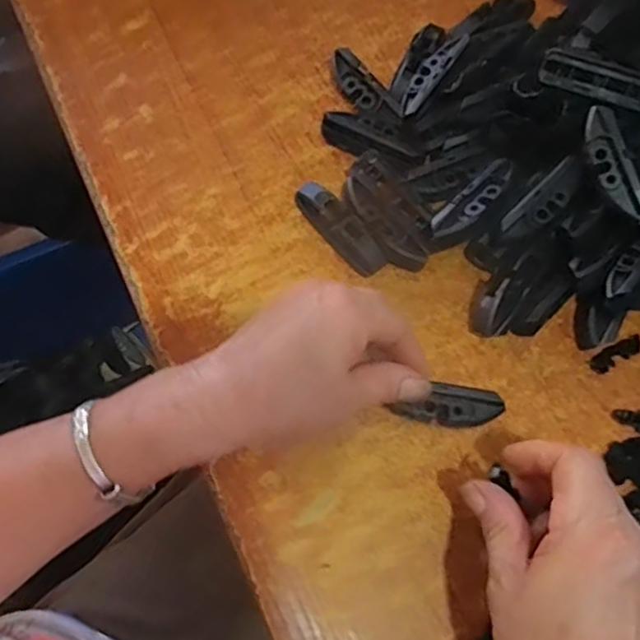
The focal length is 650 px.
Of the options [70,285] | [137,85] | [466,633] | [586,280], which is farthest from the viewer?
[70,285]

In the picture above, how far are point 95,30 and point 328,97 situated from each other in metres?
0.173

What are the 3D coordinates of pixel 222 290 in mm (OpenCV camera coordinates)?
(-60, -18, 400)

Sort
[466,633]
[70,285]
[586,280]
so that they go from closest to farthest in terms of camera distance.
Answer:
[466,633] < [586,280] < [70,285]

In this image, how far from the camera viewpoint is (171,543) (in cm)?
44.4

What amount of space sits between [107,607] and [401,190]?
0.330 m

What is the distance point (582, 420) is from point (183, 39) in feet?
1.215

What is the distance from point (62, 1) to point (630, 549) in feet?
1.602

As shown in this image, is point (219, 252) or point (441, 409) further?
point (219, 252)

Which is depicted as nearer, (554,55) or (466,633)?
(466,633)

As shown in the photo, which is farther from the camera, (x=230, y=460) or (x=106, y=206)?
(x=106, y=206)

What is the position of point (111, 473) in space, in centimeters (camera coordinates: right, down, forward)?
(-9.1, 6.7, 28.2)

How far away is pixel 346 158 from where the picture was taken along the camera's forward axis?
438 millimetres

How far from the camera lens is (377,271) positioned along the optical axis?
0.411 m

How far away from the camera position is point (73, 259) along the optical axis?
839mm

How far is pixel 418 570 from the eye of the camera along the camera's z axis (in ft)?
1.161

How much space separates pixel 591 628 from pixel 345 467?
0.500ft

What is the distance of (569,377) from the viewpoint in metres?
0.396

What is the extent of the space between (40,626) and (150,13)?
423mm

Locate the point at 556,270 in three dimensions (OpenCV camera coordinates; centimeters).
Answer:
(14.2, -3.0, 38.7)

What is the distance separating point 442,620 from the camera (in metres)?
0.347

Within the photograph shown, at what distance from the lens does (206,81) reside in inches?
17.71

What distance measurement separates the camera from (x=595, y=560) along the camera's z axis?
261 millimetres
